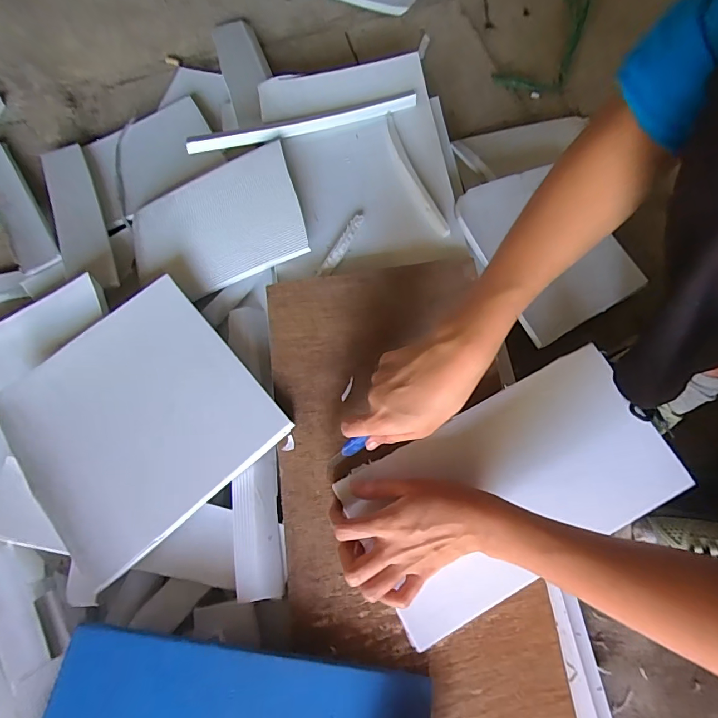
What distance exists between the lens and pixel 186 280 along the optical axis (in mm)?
488

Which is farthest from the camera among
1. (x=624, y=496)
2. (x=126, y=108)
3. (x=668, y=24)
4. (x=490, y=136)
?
(x=126, y=108)

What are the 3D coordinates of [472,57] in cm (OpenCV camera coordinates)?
(17.6, -46.8, 66.2)

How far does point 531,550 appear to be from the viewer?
0.987 feet

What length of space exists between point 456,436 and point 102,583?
1.076ft

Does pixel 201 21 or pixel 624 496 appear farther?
pixel 201 21

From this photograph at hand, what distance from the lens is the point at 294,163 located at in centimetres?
52.2

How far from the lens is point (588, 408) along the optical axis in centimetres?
40.4

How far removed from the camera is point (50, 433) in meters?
0.407

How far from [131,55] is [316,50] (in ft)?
0.978

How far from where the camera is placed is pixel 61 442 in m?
0.406

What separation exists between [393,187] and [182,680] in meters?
0.516

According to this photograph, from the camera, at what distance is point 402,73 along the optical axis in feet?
1.831

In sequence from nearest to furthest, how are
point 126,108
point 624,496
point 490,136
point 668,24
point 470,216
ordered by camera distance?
point 668,24, point 624,496, point 470,216, point 490,136, point 126,108

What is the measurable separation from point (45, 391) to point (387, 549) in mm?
361

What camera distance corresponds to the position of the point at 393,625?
0.367 m

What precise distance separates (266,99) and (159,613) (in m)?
0.616

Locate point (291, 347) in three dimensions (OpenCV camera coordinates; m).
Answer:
(-0.069, -0.012, 0.437)

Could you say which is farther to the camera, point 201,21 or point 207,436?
point 201,21

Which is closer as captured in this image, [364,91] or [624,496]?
[624,496]

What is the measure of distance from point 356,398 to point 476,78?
0.548 meters

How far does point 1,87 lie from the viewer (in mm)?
671

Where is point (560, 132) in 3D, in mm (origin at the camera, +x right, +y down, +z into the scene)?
(282, -317, 595)
